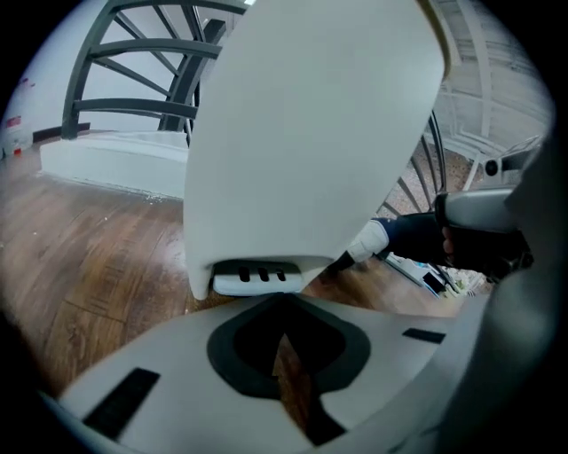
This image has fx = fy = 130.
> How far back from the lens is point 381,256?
56.4 cm.
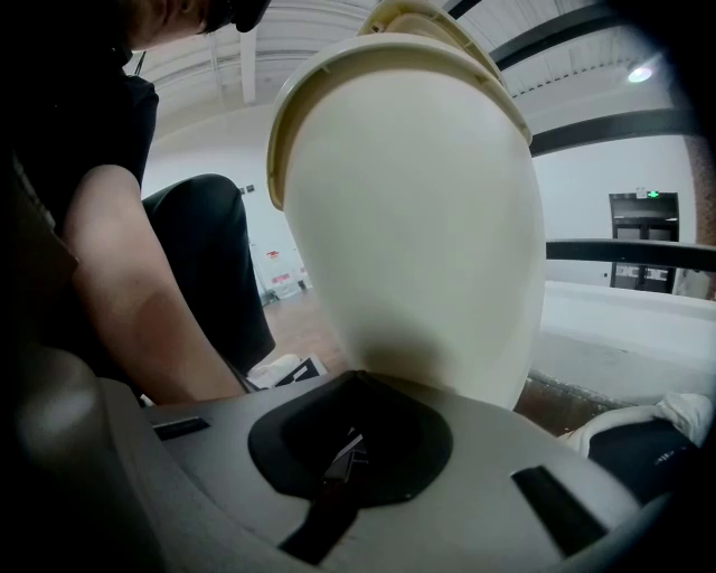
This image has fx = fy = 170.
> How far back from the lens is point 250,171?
182.5 cm.
